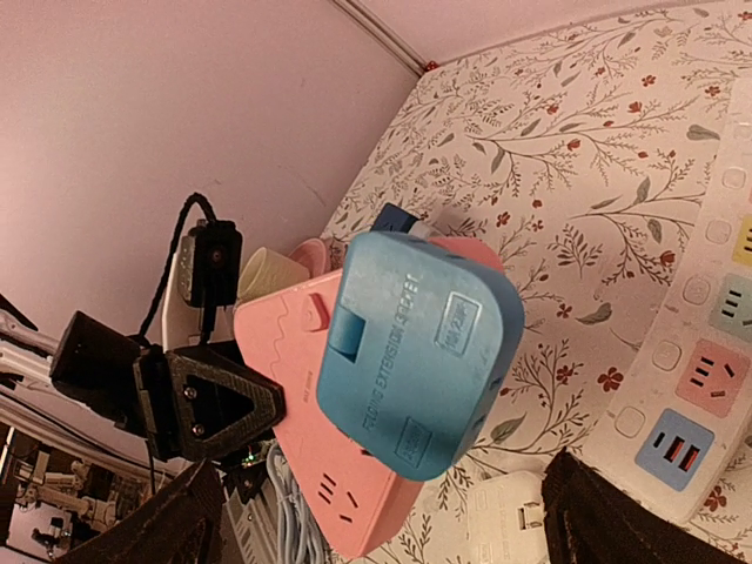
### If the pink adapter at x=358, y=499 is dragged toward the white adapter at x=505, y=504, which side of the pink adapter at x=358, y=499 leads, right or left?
right

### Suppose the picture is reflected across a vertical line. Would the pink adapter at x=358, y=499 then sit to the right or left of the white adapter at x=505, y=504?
right

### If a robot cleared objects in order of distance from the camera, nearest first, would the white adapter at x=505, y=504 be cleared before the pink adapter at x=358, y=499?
no

